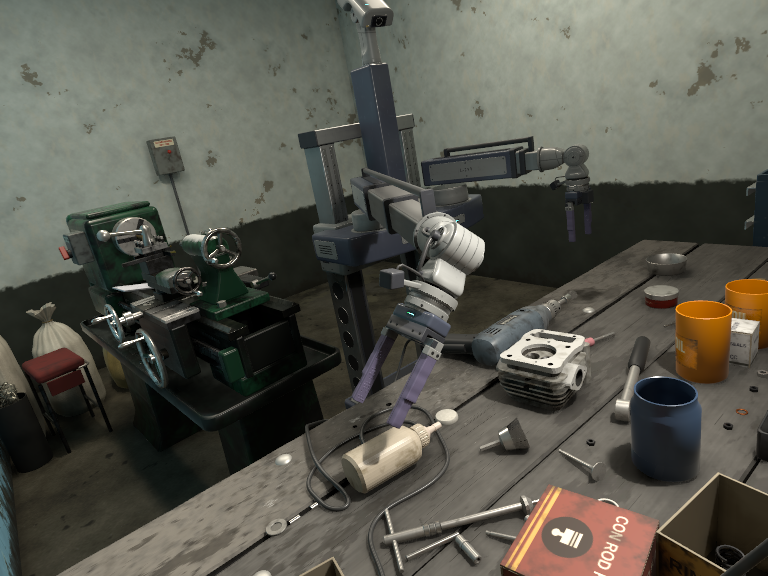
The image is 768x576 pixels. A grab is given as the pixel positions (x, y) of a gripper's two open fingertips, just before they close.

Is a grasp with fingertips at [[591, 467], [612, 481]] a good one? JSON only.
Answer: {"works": true}

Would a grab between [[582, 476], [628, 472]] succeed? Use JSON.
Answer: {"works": false, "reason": "blocked"}

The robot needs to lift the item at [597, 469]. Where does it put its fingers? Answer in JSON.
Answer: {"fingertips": [[587, 467], [611, 483]]}

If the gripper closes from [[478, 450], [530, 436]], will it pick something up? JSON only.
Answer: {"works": true}

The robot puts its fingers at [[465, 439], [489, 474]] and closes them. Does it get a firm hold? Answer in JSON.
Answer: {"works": false, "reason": "misses"}

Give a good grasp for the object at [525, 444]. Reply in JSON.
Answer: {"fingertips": [[495, 456], [530, 431]]}

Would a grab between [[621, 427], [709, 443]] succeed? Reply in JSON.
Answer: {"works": false, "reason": "slips"}

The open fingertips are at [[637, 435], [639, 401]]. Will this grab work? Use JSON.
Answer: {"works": true}

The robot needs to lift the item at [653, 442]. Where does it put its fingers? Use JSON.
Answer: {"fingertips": [[623, 416], [709, 427]]}

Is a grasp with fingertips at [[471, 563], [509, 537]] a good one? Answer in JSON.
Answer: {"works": false, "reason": "blocked"}

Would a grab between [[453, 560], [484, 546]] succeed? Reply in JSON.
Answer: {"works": true}

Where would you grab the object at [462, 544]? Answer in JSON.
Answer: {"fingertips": [[456, 558], [480, 544]]}

